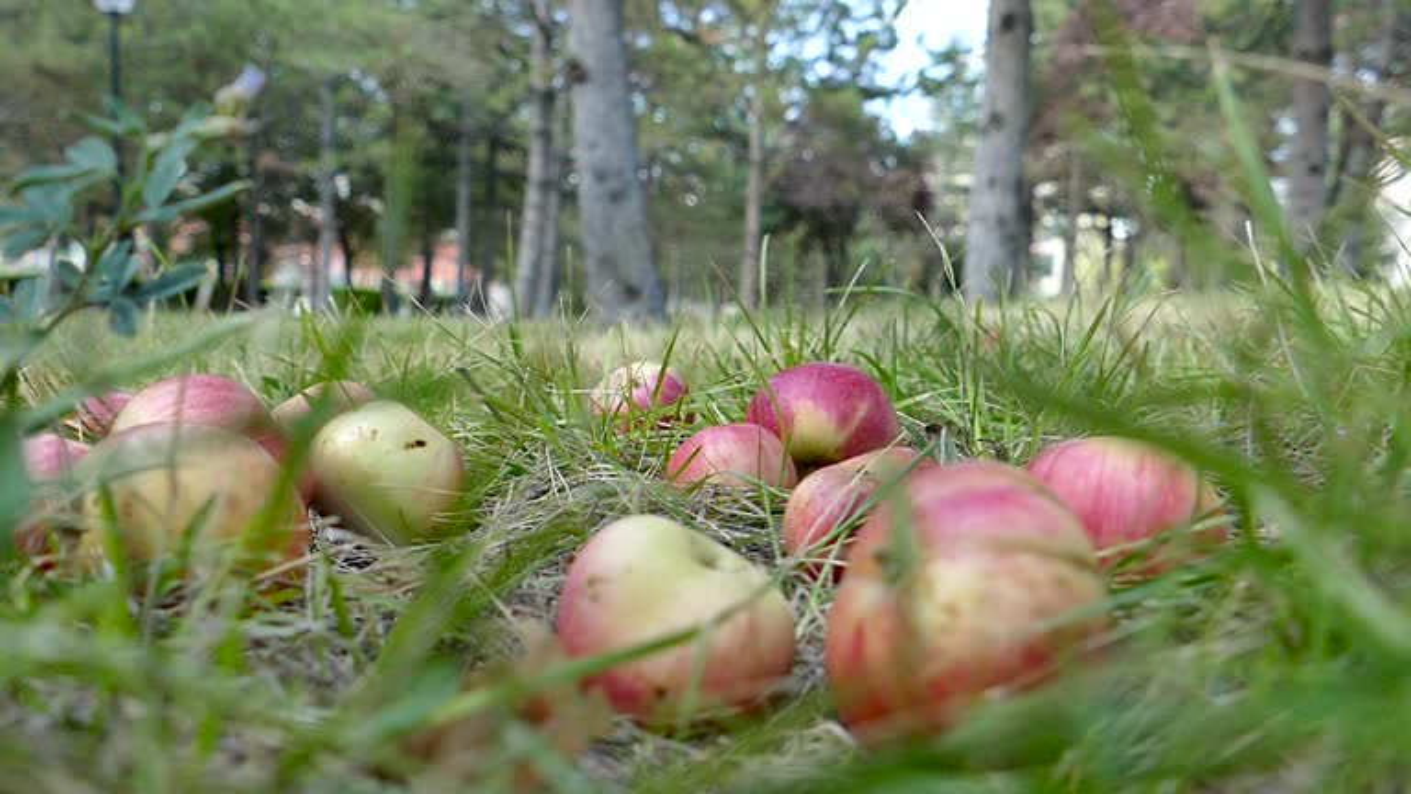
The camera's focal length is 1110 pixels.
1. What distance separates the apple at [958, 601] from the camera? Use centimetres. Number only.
22.3
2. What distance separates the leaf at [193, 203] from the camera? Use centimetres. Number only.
30.8
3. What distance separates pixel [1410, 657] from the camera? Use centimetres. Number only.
17.4
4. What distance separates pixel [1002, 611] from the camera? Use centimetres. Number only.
22.0
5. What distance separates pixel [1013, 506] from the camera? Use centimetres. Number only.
23.3
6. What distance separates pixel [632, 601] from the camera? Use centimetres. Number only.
26.1
